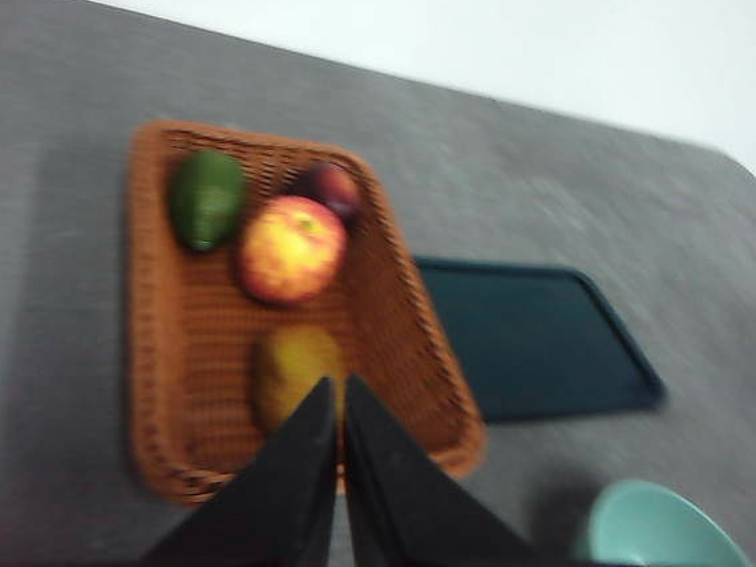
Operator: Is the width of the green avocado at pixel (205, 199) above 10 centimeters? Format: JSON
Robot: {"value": false}
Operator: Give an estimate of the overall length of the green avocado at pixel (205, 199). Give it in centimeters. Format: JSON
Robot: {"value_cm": 7.5}
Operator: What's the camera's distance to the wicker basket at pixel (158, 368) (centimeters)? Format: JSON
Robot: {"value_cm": 30.7}
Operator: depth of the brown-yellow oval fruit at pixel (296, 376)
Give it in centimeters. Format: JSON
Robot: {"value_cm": 34.0}
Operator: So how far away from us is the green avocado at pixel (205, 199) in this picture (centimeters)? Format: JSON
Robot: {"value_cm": 41.0}
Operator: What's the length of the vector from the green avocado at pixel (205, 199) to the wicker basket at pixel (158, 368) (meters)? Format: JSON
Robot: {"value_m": 0.140}
